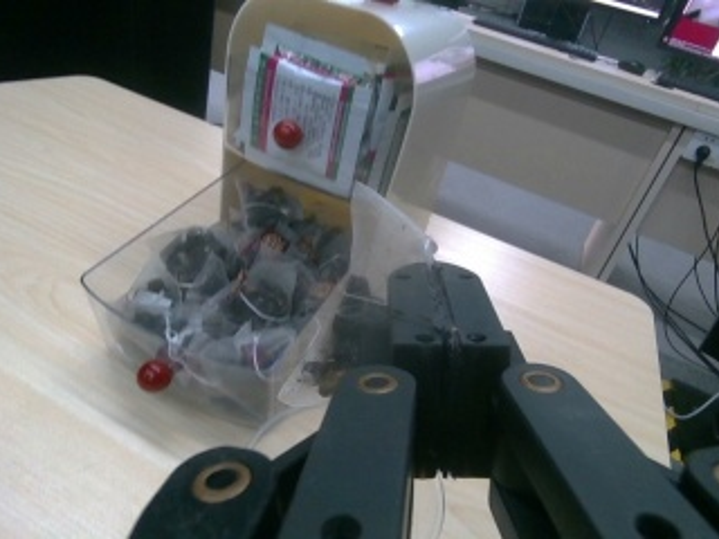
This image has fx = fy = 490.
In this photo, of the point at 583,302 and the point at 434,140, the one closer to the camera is the point at 434,140.
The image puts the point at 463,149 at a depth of 1.649 metres.
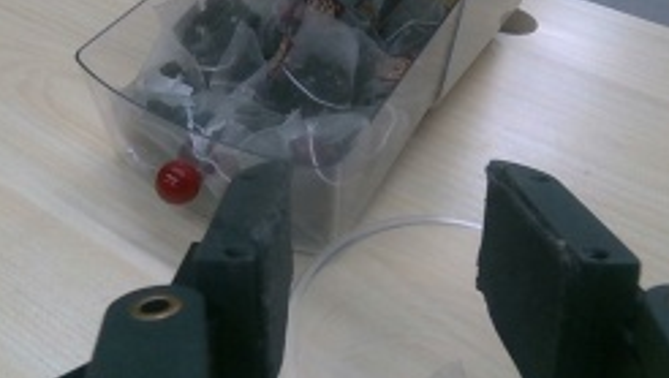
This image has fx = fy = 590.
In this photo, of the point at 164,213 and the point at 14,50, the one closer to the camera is the point at 164,213.
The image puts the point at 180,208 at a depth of 0.263 metres.
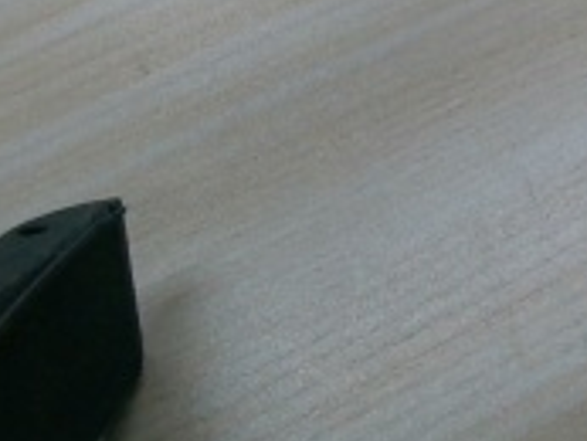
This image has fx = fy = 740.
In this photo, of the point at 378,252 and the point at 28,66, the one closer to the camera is the point at 378,252.
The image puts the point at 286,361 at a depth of 0.129 metres.
